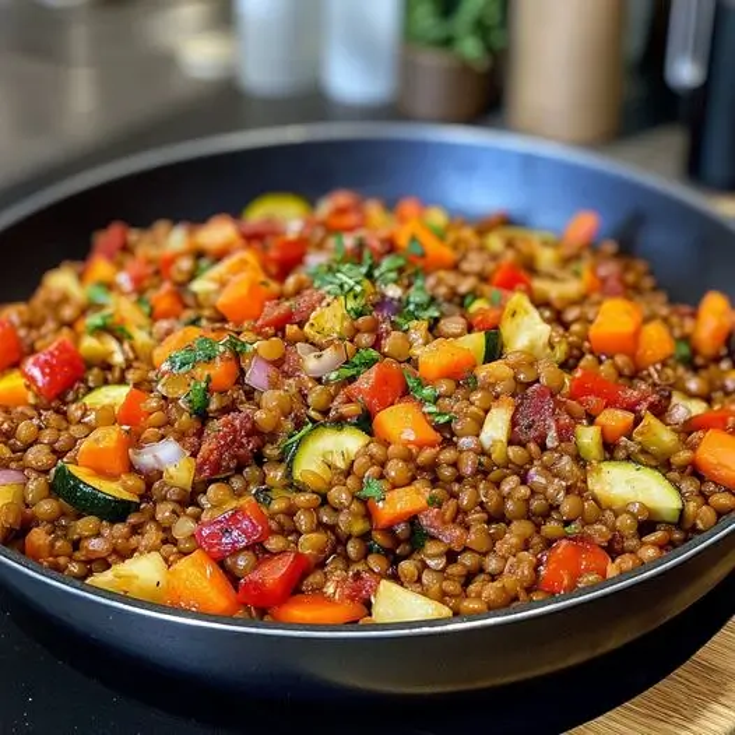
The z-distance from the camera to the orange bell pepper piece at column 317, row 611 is 508mm.
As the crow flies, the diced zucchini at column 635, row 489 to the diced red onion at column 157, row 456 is 141mm.
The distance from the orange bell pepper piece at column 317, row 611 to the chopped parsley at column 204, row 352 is 90mm.
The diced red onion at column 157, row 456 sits 537mm from the camera.
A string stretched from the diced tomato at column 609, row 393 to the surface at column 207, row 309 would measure 140mm.
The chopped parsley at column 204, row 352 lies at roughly 549mm from the camera.
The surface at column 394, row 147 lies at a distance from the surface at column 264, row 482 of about 230mm.
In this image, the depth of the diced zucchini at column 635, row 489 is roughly 536mm.
